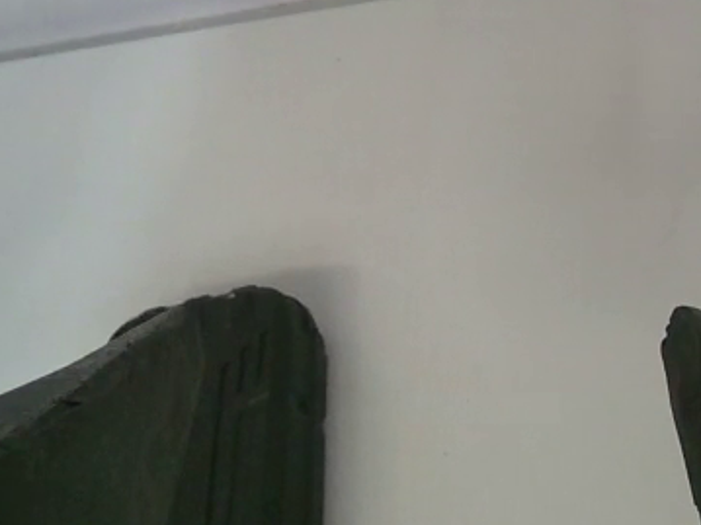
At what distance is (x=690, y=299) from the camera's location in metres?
0.435

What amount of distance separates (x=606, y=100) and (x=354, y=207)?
0.202m

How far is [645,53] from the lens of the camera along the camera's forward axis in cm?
54.4

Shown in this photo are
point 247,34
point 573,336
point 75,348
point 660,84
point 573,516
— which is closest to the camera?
point 573,516

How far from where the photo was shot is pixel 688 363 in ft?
0.425

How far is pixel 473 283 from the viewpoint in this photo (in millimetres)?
501

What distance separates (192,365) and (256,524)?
11.53 inches

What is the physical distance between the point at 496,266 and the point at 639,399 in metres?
0.129

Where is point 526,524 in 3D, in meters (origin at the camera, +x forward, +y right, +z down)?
(0.412, 0.096, 0.143)

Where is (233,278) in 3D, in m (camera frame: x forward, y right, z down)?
(0.584, -0.086, 0.011)

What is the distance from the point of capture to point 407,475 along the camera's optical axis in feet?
1.489

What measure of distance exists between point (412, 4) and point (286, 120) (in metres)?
0.155

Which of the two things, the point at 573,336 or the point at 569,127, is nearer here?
the point at 573,336

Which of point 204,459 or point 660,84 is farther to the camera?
point 660,84

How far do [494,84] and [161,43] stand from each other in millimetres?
367

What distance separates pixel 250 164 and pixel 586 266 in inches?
11.70

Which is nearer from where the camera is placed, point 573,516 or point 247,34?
point 573,516

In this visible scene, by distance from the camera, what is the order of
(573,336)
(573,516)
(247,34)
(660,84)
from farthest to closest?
(247,34)
(660,84)
(573,336)
(573,516)

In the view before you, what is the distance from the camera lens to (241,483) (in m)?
0.423

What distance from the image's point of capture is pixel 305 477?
445 millimetres

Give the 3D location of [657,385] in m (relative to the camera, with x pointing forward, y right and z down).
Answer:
(0.419, 0.174, 0.070)

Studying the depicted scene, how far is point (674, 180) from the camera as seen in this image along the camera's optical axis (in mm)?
480

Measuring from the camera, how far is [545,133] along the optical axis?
0.541 m
